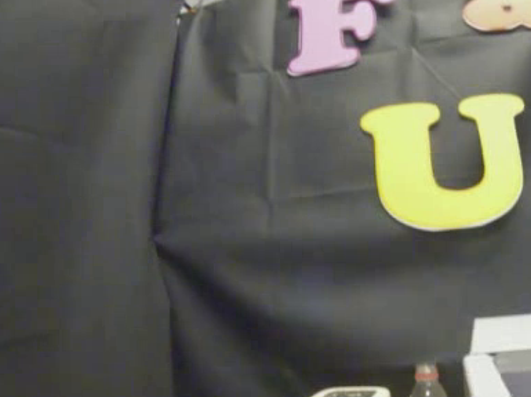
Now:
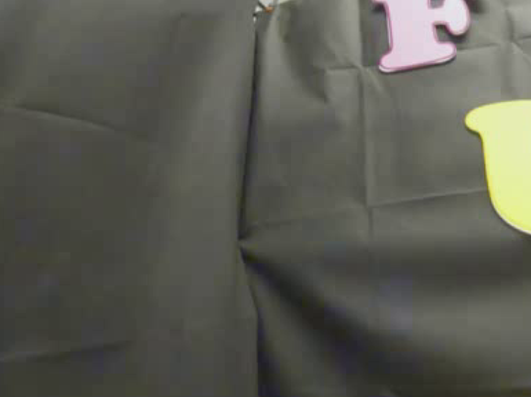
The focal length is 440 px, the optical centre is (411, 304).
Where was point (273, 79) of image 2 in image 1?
[190, 81]
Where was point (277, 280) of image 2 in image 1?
[188, 271]
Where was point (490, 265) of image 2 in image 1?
[378, 255]
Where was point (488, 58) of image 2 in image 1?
[389, 62]
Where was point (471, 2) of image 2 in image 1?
[379, 7]
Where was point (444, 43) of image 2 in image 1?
[349, 48]
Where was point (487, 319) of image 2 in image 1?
[373, 304]
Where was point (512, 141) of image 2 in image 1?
[401, 141]
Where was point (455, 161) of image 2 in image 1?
[349, 160]
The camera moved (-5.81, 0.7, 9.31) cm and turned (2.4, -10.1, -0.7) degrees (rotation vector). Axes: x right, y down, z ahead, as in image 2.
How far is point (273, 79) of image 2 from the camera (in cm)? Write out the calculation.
In image 1: (190, 81)
Lens distortion: too large to triangulate
Depth ≈ 92.3 cm
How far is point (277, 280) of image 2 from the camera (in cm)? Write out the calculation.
In image 1: (188, 271)
Lens distortion: too large to triangulate
Depth ≈ 86.9 cm
